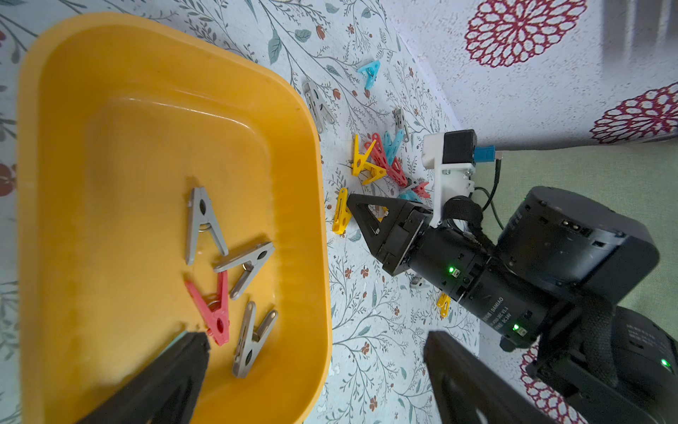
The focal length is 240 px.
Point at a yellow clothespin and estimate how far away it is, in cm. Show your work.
Position in the image: (342, 214)
Edges: (340, 234), (347, 191)
Apparent size = √((347 - 340)² + (234 - 191)²) = 44 px
Real size ≈ 5.2 cm
Depth = focal length · real size / apparent size = 240 · 5.2 / 44 = 28.4 cm
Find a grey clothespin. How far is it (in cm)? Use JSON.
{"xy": [201, 212], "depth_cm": 18.7}
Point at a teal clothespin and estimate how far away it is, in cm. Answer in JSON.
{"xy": [370, 68], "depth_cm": 37.5}
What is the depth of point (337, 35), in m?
0.340
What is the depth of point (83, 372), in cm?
13.7
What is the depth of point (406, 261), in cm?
24.0
